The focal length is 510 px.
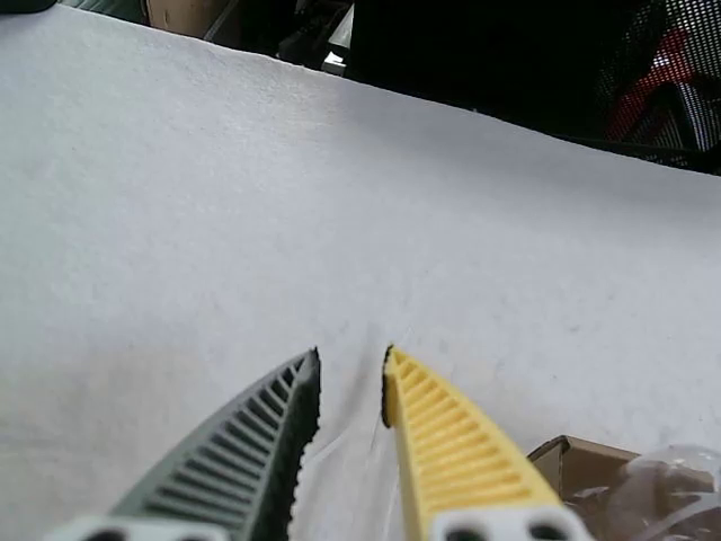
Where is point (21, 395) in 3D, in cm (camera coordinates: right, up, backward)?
(-15.1, -5.5, -22.5)

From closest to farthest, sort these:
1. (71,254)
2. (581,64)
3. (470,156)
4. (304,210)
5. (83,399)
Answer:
(83,399) < (71,254) < (304,210) < (470,156) < (581,64)

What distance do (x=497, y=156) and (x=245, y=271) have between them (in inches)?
8.55

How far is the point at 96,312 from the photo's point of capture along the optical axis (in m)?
0.26

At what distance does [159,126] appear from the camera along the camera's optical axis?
1.130 feet

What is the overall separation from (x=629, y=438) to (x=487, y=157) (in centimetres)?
21.6

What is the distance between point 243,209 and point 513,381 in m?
0.19

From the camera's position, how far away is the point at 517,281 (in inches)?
12.52

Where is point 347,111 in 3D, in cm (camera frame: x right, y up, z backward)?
(-1.2, 12.3, -39.0)

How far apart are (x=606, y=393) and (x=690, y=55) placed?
1.205ft

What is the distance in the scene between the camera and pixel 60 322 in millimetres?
249

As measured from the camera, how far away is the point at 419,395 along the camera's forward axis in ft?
0.38

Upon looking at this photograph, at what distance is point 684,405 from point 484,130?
0.778ft

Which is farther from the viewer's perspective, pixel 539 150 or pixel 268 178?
pixel 539 150

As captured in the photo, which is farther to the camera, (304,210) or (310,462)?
(304,210)

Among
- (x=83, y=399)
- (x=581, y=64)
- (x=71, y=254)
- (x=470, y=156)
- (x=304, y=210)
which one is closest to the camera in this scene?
(x=83, y=399)

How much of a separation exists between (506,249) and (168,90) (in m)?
0.26

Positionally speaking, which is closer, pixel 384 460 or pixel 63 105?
pixel 384 460

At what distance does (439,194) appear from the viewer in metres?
0.35

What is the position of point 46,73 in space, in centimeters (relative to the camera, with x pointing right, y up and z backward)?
(-22.1, 13.8, -35.5)

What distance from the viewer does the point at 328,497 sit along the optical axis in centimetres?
22.3

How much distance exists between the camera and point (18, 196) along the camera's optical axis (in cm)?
28.9

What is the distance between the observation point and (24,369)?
0.23m
